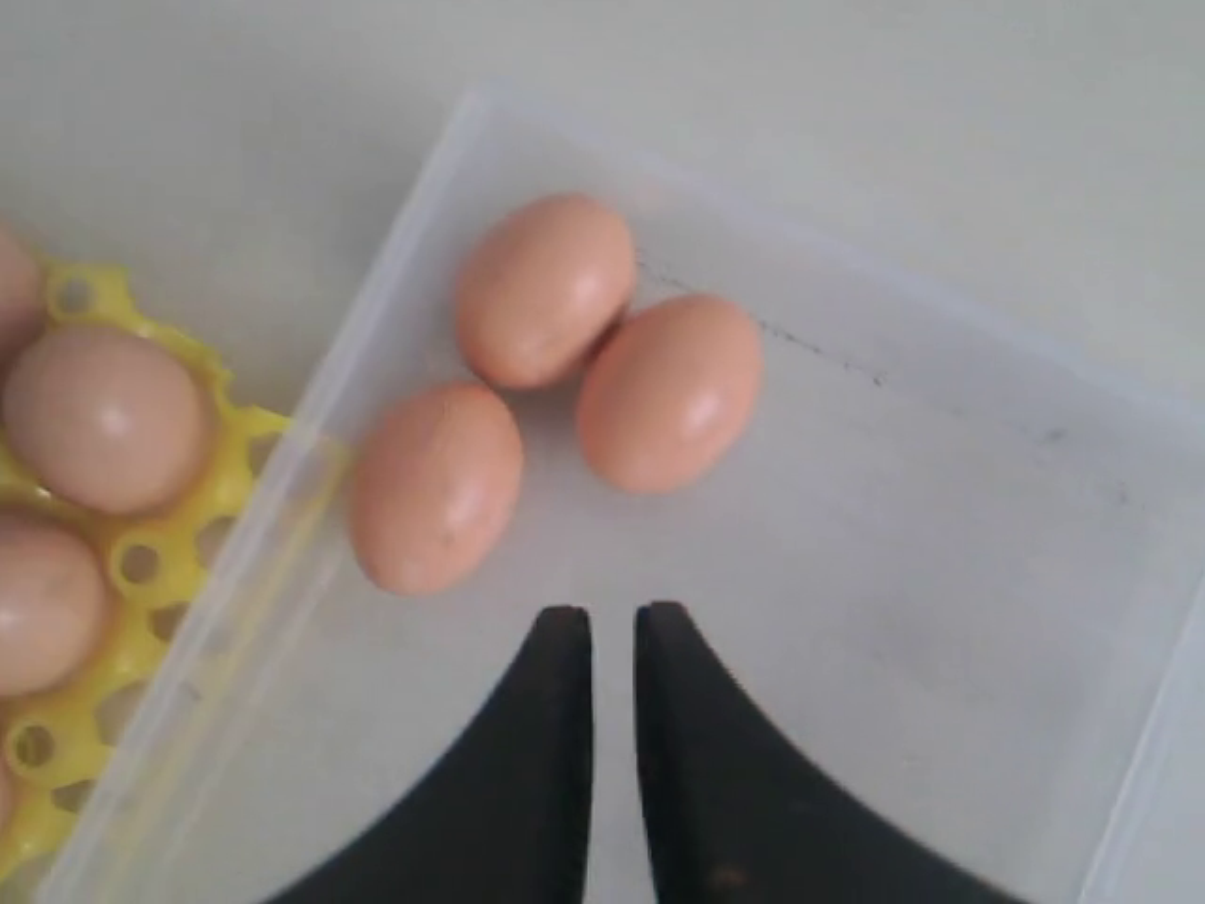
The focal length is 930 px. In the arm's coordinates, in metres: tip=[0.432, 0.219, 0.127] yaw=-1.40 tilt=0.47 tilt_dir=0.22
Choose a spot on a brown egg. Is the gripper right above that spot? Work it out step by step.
Brown egg: at (437, 479)
Where the gripper would land: (605, 593)
Offset right in the picture ≈ -0.044 m
Offset up in the picture ≈ 0.030 m
Picture right, in the arm's axes = (cos(yaw), sin(yaw)) = (cos(-1.40), sin(-1.40)) = (0.170, -0.985)
Picture up, in the arm's axes = (-sin(yaw), cos(yaw)) = (0.985, 0.170)
Move = offset right × picture right + offset up × picture up = -0.044 × (0.170, -0.985) + 0.030 × (0.985, 0.170) = (0.022, 0.048) m
Goal = tip + move = (0.432, 0.219) + (0.022, 0.048) = (0.454, 0.267) m
Length of the move = √(0.022² + 0.048²) = 0.053 m
Lined up (within 0.02 m)? 0.053 ≥ 0.02, so no
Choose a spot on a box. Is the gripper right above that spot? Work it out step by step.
Box: at (938, 560)
Where the gripper would land: (605, 593)
Offset right in the picture ≈ 0.095 m
Offset up in the picture ≈ 0.012 m
Picture right, in the arm's axes = (cos(yaw), sin(yaw)) = (cos(-1.40), sin(-1.40)) = (0.170, -0.985)
Picture up, in the arm's axes = (-sin(yaw), cos(yaw)) = (0.985, 0.170)
Move = offset right × picture right + offset up × picture up = 0.095 × (0.170, -0.985) + 0.012 × (0.985, 0.170) = (0.028, -0.092) m
Goal = tip + move = (0.432, 0.219) + (0.028, -0.092) = (0.460, 0.127) m
Length of the move = √(0.028² + (-0.092)²) = 0.096 m
Lined up (within 0.02 m)? 0.096 ≥ 0.02, so no
